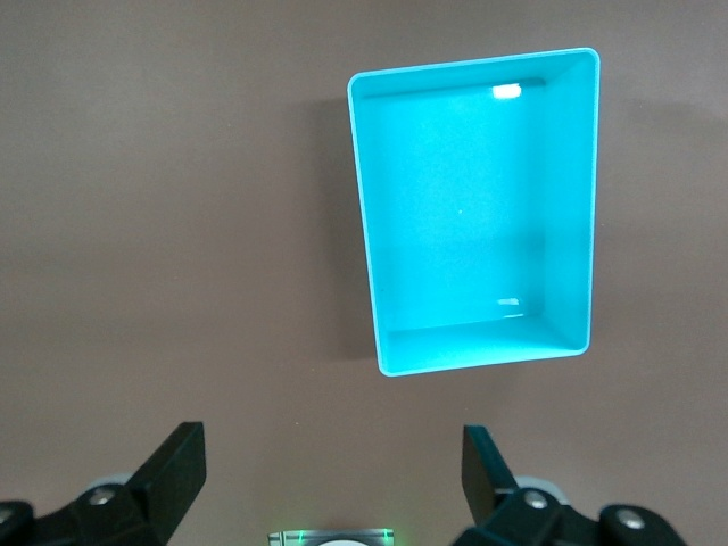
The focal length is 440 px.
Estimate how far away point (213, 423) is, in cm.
62.5
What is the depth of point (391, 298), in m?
0.580
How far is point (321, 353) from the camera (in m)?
0.598
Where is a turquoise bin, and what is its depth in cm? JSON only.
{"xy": [476, 150], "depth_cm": 53.0}
